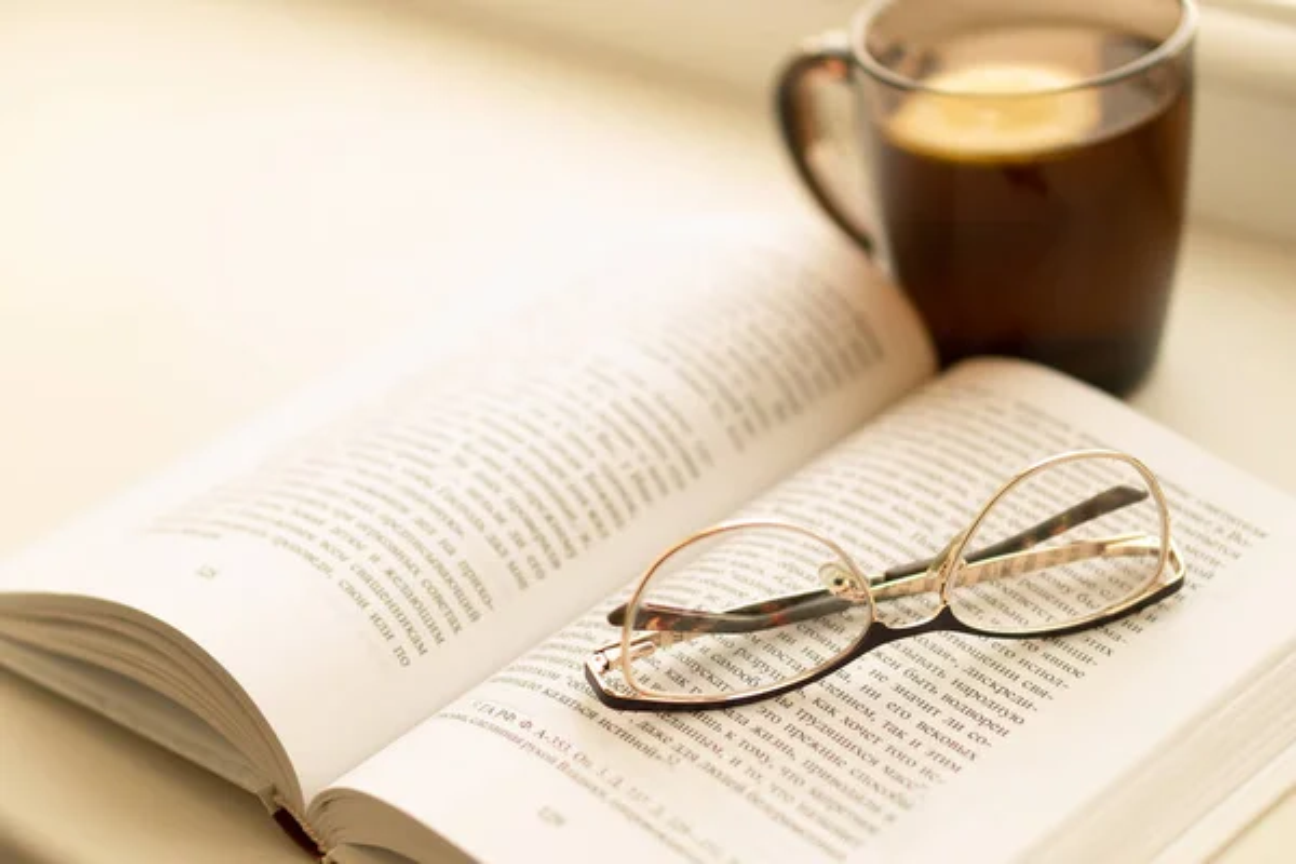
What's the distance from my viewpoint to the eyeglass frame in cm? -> 60.7
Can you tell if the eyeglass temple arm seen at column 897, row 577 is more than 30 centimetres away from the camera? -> yes
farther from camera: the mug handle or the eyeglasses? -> mug handle
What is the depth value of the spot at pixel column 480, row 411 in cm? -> 68.2
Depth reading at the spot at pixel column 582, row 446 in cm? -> 67.2
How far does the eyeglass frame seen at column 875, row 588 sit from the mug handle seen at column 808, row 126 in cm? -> 19.5
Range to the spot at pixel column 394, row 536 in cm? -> 63.8
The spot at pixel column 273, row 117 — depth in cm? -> 94.0
